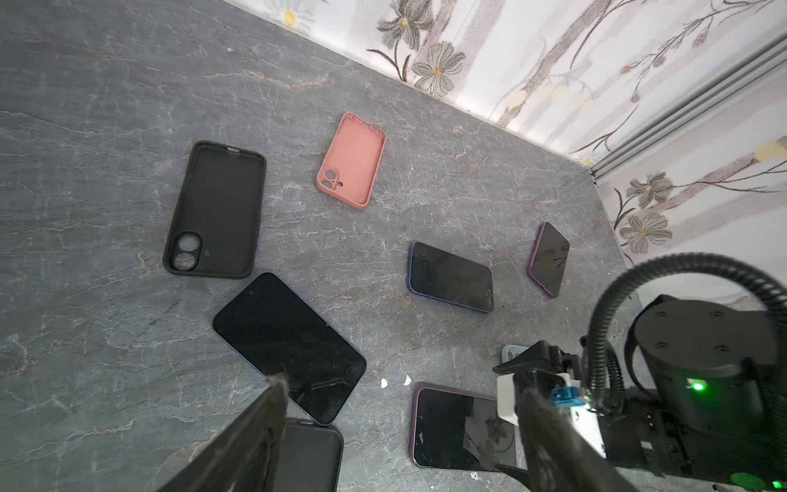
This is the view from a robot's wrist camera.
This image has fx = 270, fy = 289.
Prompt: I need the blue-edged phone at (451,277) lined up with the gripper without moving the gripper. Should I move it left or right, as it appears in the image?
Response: left

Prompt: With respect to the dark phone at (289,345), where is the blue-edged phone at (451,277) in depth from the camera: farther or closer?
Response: farther

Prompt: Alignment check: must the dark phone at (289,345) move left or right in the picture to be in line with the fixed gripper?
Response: right

